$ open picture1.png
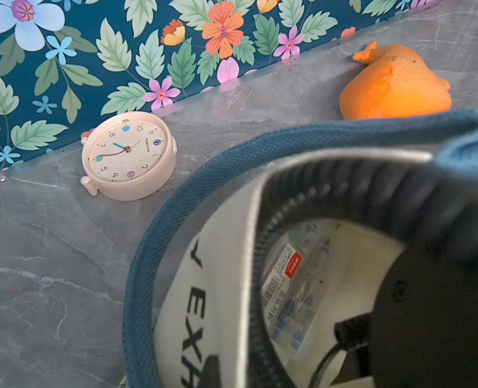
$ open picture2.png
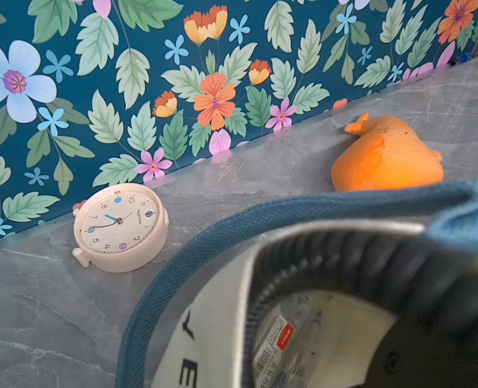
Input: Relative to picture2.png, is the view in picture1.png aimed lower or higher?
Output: lower
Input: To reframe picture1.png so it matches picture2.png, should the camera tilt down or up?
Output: up
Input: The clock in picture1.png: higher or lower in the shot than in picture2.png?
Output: higher
